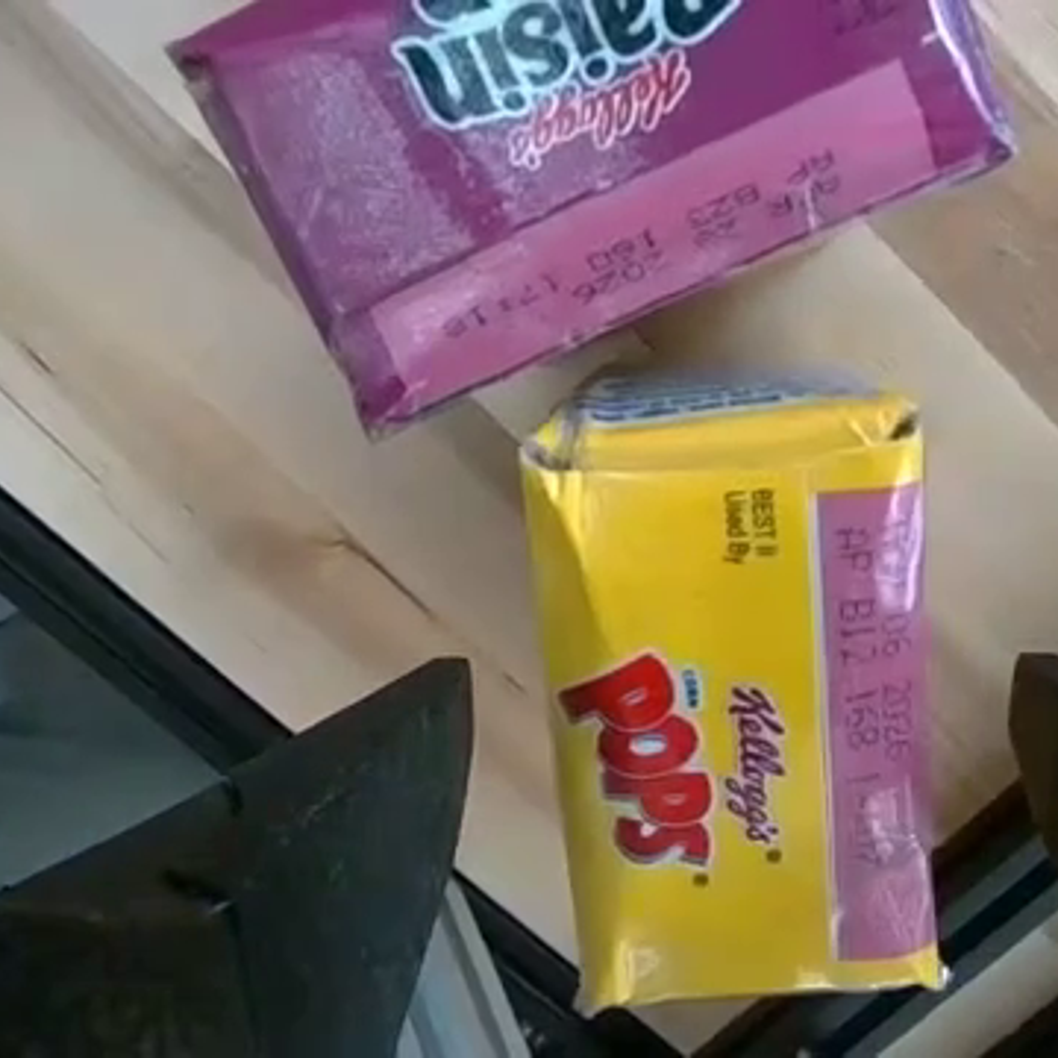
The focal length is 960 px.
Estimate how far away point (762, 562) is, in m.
0.097
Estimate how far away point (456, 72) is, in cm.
8.6
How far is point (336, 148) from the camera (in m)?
0.088
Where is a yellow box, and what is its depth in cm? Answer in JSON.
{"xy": [724, 498], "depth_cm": 9.5}
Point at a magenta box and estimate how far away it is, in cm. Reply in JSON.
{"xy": [521, 163], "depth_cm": 8.7}
